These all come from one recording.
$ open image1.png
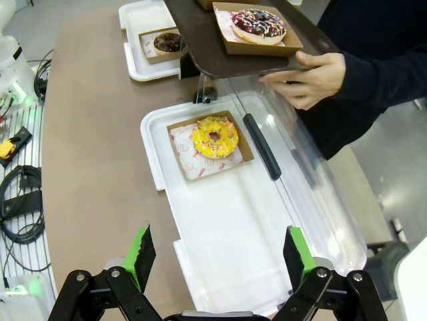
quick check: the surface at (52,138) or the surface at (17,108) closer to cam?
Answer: The surface at (52,138).
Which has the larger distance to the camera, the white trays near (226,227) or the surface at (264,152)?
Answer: The white trays near (226,227).
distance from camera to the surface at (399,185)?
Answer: 160.0 centimeters.
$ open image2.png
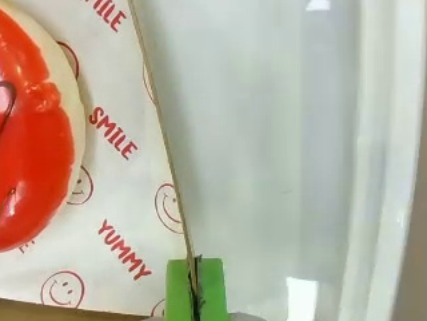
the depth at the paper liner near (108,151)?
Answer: 17.2 centimeters.
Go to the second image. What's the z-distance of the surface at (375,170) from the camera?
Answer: 14.6 centimeters.
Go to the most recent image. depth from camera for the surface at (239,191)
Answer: 17.1 centimeters.
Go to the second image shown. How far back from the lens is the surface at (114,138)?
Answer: 17.0 centimeters.
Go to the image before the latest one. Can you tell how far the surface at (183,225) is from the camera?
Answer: 42.6 centimeters.
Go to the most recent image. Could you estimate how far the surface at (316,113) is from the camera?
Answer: 15.5 centimeters.
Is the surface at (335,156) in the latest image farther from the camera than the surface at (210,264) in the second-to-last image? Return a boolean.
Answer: False
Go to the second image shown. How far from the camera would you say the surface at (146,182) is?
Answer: 17.4 centimeters.
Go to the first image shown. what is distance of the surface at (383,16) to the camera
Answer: 35.4 centimeters.
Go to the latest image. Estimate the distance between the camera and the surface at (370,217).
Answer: 15.2 centimeters.
